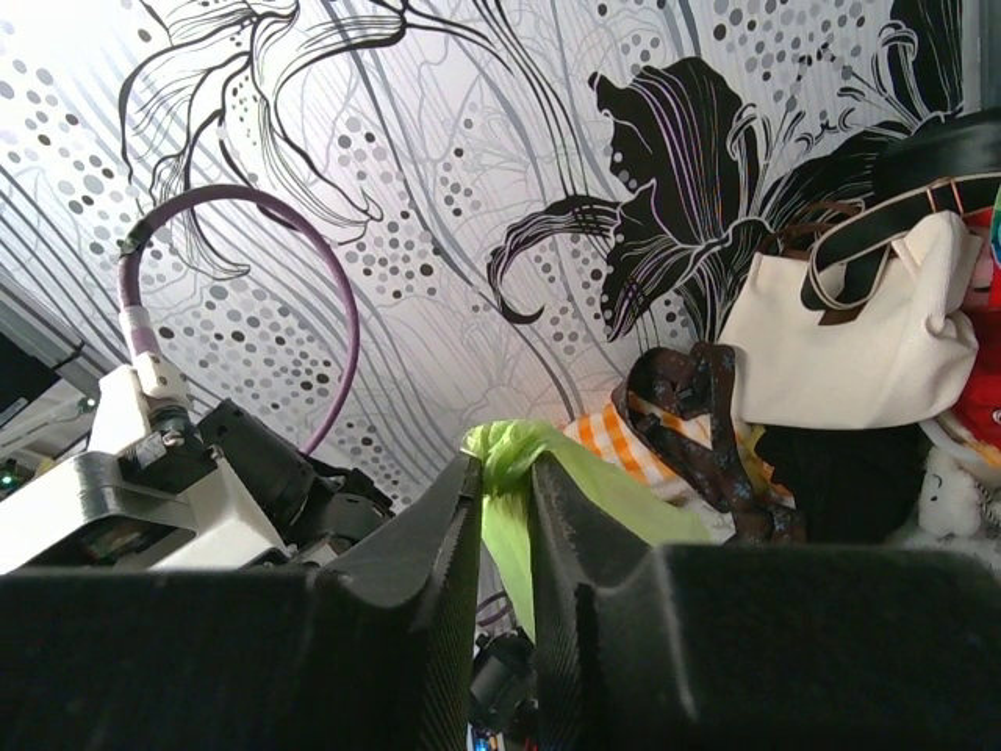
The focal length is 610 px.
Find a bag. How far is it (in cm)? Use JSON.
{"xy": [887, 368], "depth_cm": 58.1}
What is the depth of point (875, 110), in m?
0.697
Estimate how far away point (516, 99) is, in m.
0.616
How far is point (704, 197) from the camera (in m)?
0.723
